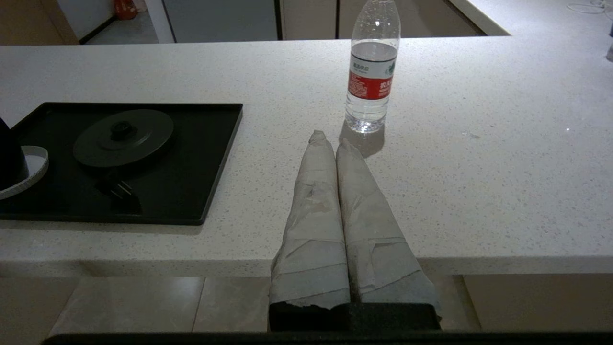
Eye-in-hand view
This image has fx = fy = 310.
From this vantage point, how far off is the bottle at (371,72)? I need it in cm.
I'd say 40.4 centimetres.
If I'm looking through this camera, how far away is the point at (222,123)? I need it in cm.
Looks like 48.3 centimetres.
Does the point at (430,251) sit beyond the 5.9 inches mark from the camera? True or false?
True.
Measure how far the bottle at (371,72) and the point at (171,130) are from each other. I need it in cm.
My estimate is 29.9 centimetres.
